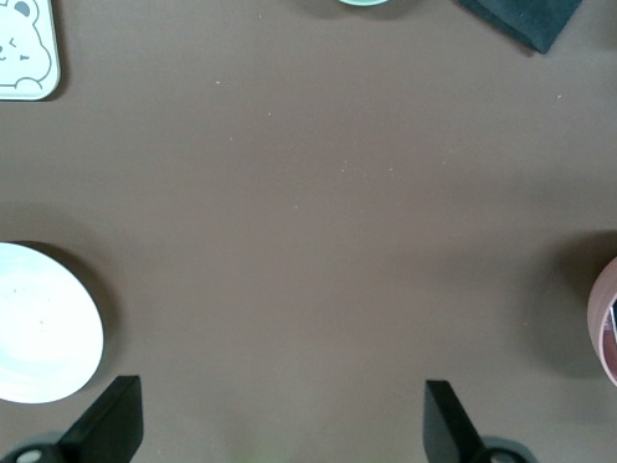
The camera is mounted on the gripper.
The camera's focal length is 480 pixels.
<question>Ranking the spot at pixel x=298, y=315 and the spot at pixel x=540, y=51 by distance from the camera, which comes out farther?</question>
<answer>spot at pixel x=298, y=315</answer>
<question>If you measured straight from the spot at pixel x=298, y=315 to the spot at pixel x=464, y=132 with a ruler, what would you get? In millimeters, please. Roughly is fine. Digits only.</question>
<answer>300</answer>
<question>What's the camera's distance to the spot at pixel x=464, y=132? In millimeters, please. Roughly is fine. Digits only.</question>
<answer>528</answer>
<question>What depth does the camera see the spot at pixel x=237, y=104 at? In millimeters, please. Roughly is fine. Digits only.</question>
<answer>533</answer>
